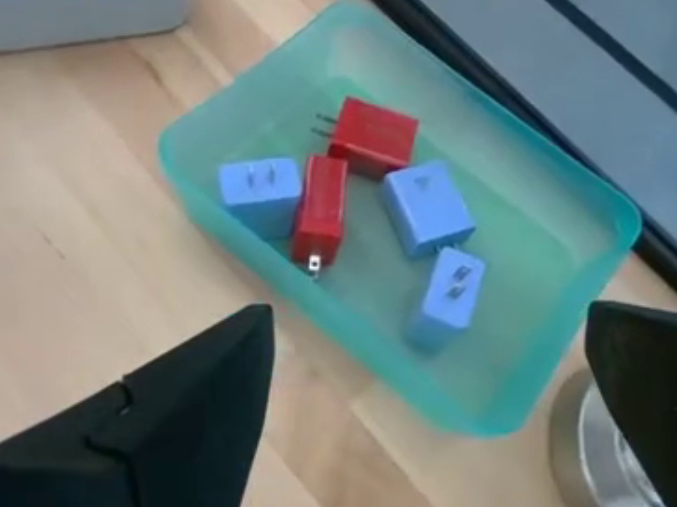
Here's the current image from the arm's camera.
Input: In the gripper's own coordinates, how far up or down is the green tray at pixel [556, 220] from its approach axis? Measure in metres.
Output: 0.095 metres down
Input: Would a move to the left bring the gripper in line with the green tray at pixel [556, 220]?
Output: no
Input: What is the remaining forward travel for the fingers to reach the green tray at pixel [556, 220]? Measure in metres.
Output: about 0.319 metres
